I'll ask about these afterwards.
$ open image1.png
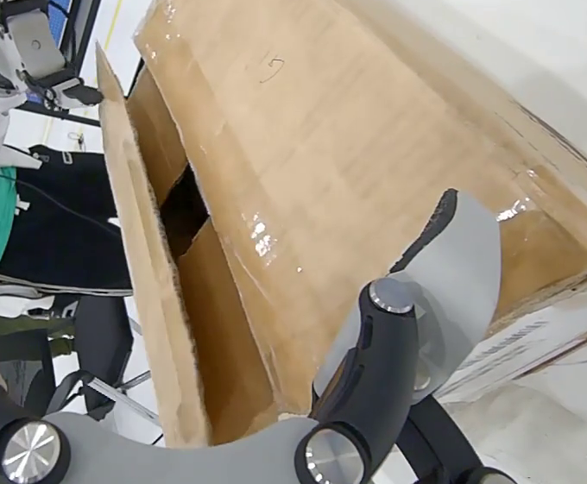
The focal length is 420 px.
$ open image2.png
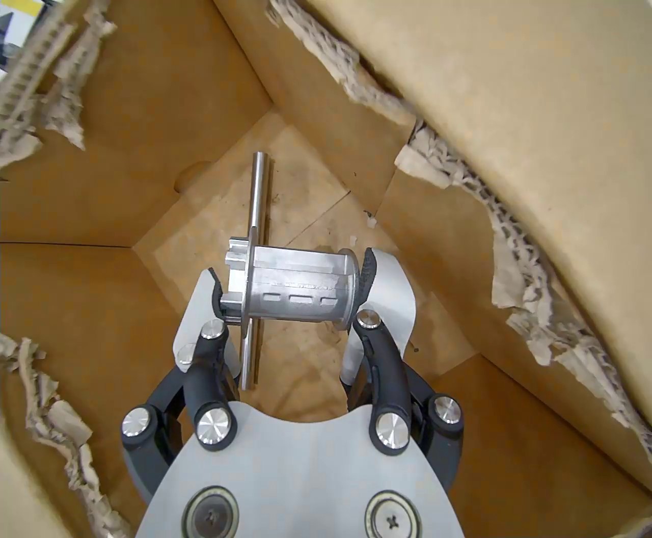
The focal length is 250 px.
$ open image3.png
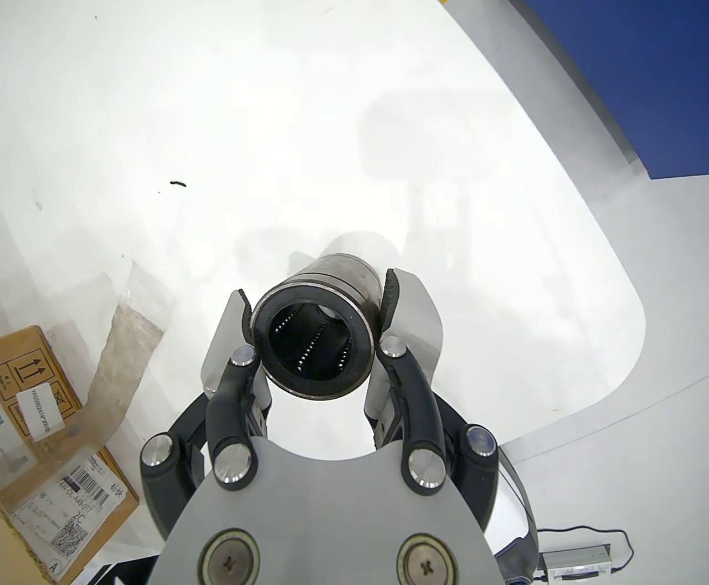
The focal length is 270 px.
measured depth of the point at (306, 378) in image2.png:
24 cm
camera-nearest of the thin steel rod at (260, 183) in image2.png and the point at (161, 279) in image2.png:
the thin steel rod at (260, 183) in image2.png
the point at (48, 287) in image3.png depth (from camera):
24 cm
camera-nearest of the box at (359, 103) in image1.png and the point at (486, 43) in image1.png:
the box at (359, 103) in image1.png
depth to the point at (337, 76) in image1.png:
16 cm
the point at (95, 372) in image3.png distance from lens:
25 cm
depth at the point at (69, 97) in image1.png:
32 cm
